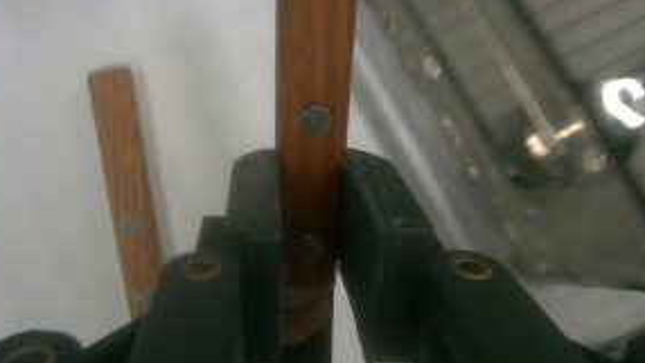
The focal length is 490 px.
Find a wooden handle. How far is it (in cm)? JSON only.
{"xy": [111, 82], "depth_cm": 18.6}
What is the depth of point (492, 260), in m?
0.07
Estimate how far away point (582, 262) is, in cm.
13.3
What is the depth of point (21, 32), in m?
0.20
